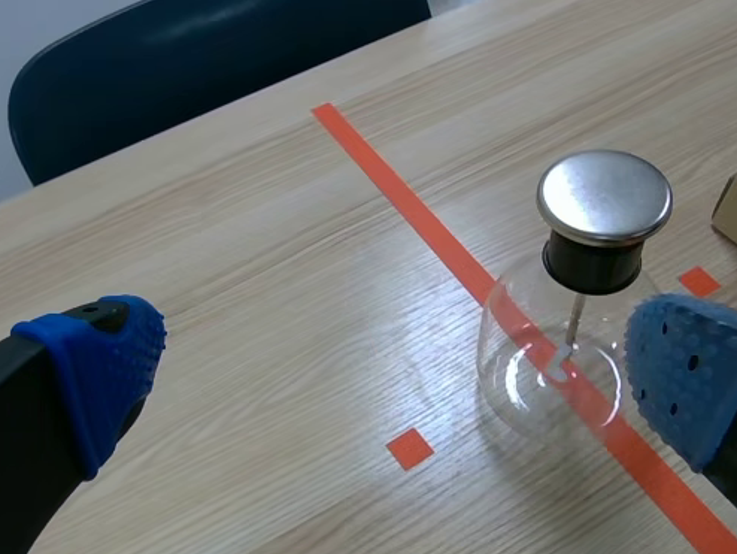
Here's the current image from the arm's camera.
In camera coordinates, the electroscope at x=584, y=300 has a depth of 254 millimetres.
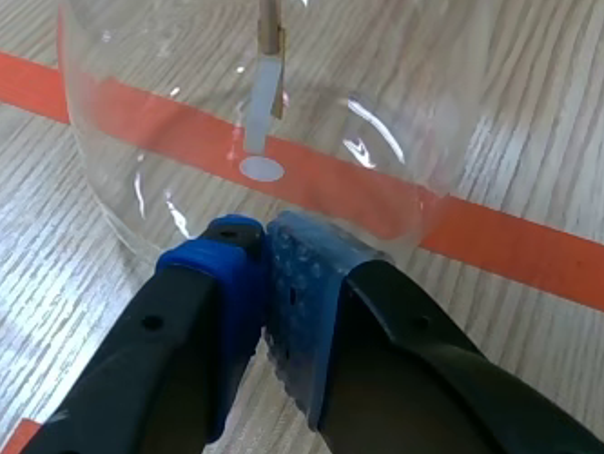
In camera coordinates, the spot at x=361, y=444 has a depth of 119 millimetres.
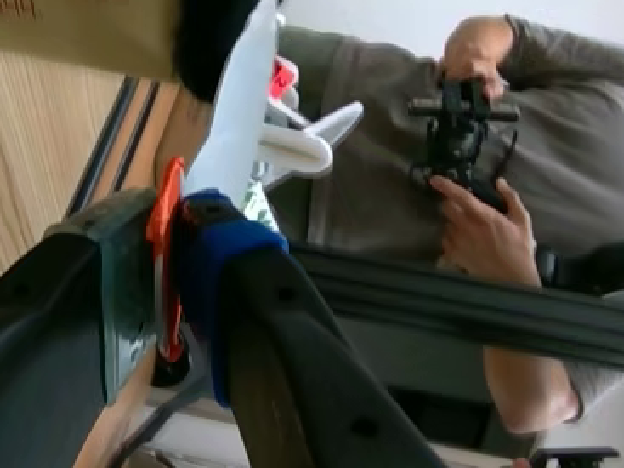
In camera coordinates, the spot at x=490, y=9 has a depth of 2448 millimetres.
